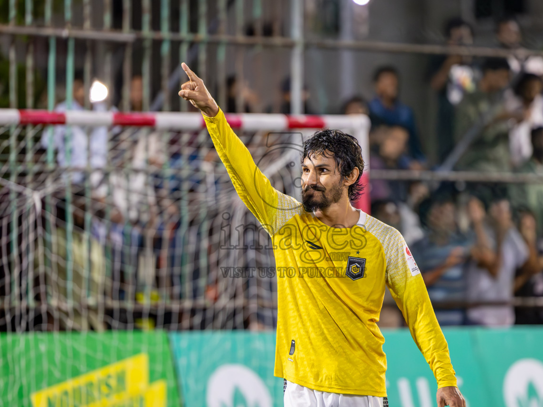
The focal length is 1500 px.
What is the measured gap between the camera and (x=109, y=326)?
1350cm

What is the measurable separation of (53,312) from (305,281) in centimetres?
563

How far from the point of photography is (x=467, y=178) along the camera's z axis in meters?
15.1

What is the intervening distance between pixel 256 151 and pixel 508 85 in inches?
187

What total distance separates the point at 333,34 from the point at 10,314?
7.84m

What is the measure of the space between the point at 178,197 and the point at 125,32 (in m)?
1.60

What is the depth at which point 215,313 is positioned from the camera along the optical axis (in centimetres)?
1313

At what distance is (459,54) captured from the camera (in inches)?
604

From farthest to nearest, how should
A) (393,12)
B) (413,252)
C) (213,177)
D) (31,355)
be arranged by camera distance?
1. (393,12)
2. (413,252)
3. (213,177)
4. (31,355)

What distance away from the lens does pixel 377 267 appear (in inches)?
255

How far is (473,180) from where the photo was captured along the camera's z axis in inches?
609

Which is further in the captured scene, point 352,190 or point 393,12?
point 393,12

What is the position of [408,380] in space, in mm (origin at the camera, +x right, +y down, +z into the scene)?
(1034, 1343, 11320)

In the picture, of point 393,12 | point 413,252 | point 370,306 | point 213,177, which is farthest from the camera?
point 393,12

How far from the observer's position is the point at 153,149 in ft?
43.9

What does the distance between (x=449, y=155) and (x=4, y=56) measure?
524 cm

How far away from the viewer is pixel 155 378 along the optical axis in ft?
35.4

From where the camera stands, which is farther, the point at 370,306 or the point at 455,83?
the point at 455,83

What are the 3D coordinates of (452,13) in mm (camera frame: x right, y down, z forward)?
(2321, -2449, 19205)

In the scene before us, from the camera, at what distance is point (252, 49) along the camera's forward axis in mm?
16413

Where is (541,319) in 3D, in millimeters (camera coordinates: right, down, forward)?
(2925, 1257, 16160)

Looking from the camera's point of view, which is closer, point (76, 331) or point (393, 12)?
point (76, 331)

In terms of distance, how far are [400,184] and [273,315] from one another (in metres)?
3.27
